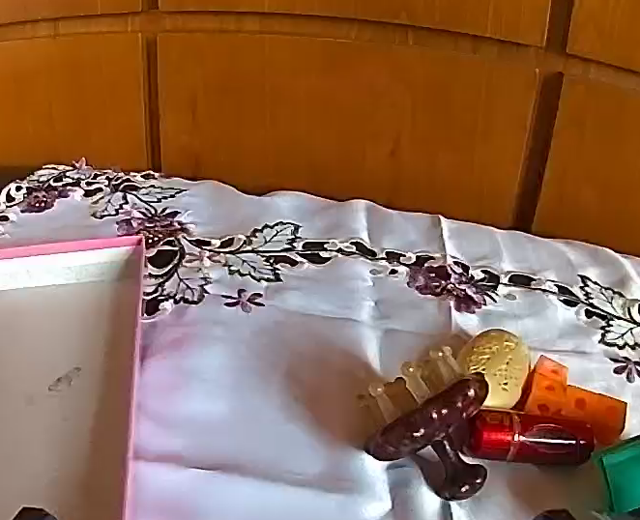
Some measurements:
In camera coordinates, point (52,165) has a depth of 60.0 centimeters.
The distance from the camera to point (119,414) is 28.2 centimeters.
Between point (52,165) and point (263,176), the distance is 23.3 centimeters.
